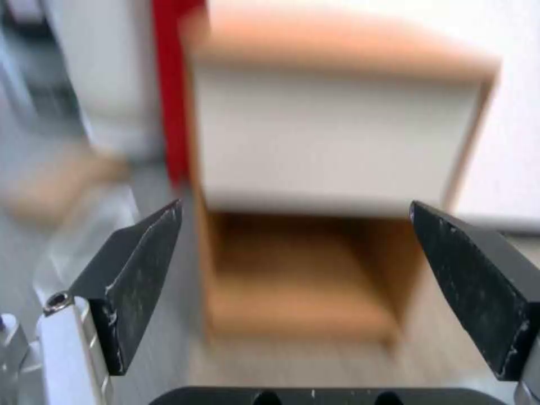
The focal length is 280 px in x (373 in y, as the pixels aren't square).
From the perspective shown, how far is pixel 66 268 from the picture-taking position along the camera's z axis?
2.223 feet

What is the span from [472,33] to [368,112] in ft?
1.569

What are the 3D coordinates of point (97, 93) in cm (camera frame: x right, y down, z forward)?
(-56.7, -26.9, 89.5)

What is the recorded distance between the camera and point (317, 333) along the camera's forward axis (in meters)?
0.592

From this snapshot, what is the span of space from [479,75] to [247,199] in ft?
1.055

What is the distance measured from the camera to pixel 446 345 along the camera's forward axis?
0.599 meters

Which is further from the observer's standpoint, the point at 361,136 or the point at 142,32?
the point at 142,32

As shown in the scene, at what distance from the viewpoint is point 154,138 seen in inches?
39.11

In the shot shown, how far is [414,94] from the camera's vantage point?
1.142 ft

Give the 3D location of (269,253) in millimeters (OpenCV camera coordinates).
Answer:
(-2, 92, 660)

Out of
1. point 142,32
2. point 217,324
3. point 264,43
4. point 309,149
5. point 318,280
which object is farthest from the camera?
point 142,32

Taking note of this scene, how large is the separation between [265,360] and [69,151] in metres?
1.012

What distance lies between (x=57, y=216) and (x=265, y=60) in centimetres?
71.3

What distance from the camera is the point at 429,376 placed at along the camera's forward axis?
54.9cm

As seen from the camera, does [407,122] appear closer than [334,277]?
Yes

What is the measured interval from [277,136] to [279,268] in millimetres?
316

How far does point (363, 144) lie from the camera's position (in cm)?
37.8

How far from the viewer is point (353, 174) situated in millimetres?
398

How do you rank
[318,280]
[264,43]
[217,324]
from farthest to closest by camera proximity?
[318,280]
[217,324]
[264,43]

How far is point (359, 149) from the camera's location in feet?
1.252

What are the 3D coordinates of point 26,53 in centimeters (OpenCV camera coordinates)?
(-94.6, -43.4, 105.6)

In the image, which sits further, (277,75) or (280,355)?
(280,355)

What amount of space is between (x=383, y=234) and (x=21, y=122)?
1.530 m
